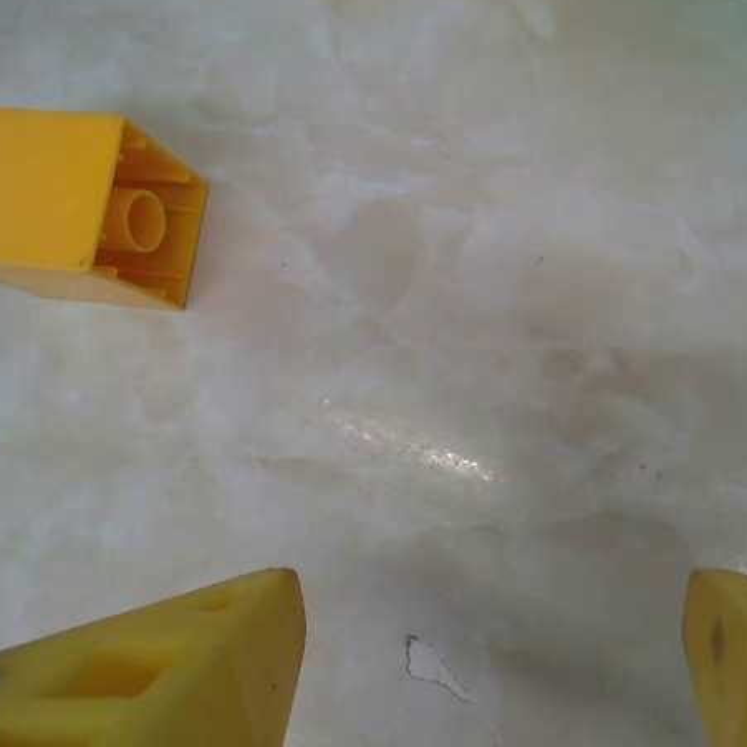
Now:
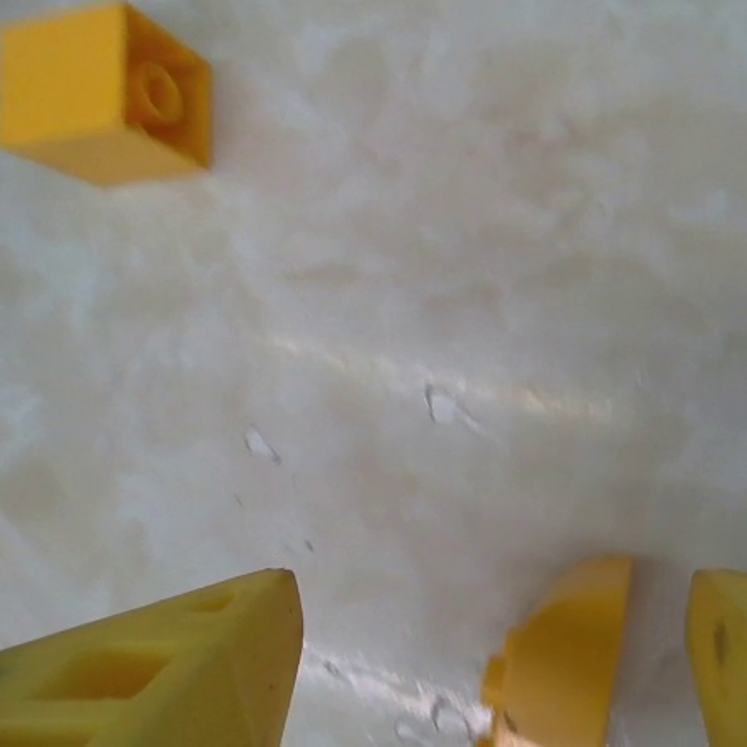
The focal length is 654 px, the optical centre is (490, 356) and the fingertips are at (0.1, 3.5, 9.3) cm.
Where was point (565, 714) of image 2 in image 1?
out of view
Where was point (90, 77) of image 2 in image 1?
[60, 201]
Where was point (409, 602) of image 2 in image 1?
out of view
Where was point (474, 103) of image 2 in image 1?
[515, 308]
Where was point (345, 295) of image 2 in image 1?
[325, 501]
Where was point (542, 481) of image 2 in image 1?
out of view
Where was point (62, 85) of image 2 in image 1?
[21, 201]
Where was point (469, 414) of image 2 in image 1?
[454, 677]
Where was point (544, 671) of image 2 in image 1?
out of view
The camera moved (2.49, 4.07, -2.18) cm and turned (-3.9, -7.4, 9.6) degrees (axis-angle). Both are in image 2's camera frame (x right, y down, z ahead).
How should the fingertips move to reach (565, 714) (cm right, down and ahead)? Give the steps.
Same point in image 1: out of view, so can't triangulate
Estimated depth ≈ 12.0 cm
Right of the camera = (x - centre x) · depth / focal length = (565 - 490) · 12.0 / 654 = 1.4 cm
Down from the camera = (y - centre y) · depth / focal length = (714 - 356) · 12.0 / 654 = 6.6 cm
Offset = (right, down, depth) - fingertips = (1.4, 6.6, 12.0) - (0.1, 3.5, 9.3) = (1.3, 3.1, 2.7) cm
Between the fingers? no
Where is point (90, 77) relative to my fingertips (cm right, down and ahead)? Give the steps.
Same point in image 1: (60, 201)
Lens distortion: small
With the camera's turn undone = (60, 201) rotated by (3.9, 7.4, -9.6) degrees = (145, 230)
Shift in y = 230 - 77 = 153 px
Pixels from centre = 230 - 356 = -126 px
Depth = (focal length · move down - pixels from centre · move ahead) / shift = (654 · 4.07 - (-126) · (-2.18)) / 153 = (2661.78 - 274.68) / 153 = 2387.1 / 153 = 15.6 cm
Right of the camera ≈ -9.7 cm
Down from the camera ≈ -6.8 cm
Offset = (right, down, depth) - fingertips = (-9.7, -6.8, 15.6) - (0.1, 3.5, 9.3) = (-9.8, -10.3, 6.3) cm
Between the fingers? no
